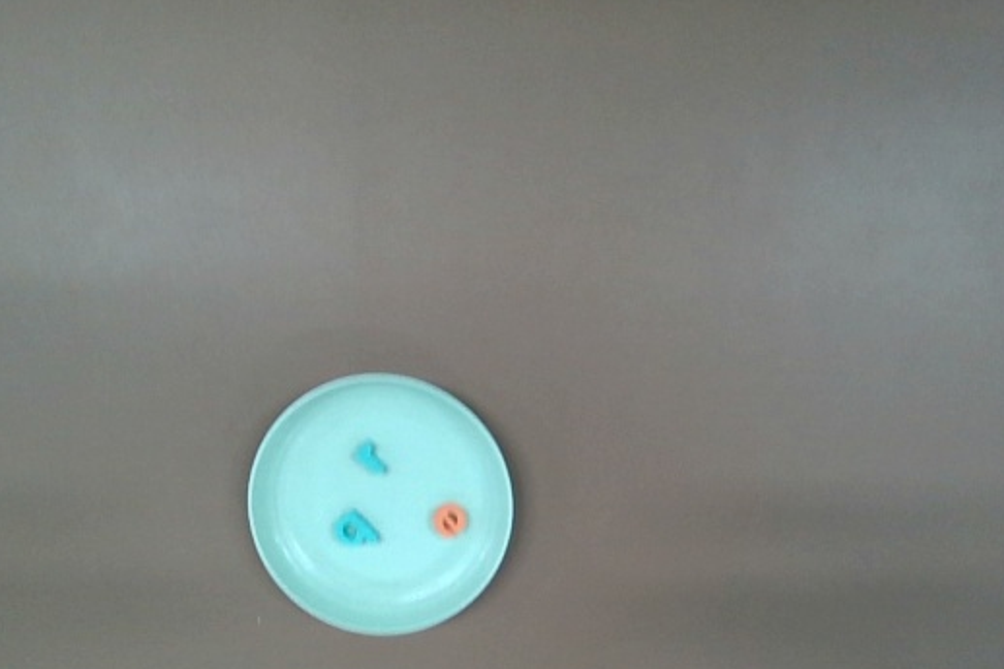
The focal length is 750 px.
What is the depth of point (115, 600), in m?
0.61
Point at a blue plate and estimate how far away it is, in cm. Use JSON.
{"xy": [380, 483], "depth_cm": 57.8}
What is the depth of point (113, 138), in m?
0.55
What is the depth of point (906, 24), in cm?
51.7
